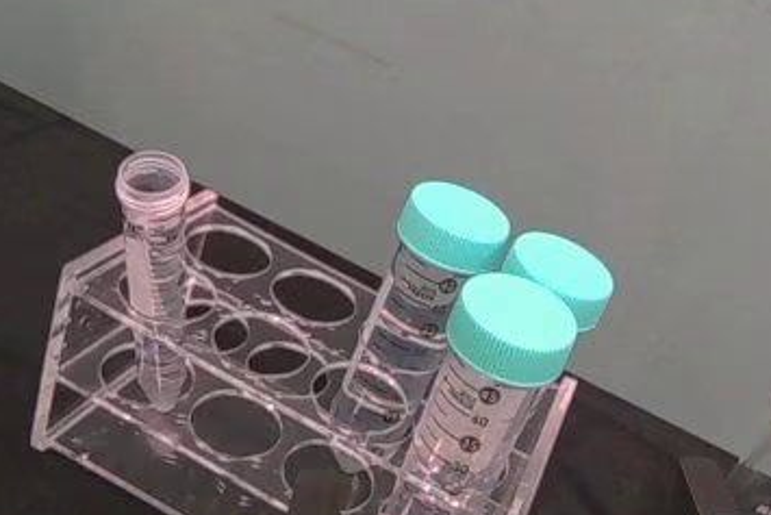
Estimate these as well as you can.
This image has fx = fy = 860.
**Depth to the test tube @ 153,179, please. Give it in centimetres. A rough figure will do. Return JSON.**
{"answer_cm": 23}

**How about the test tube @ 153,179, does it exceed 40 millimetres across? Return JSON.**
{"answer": false}

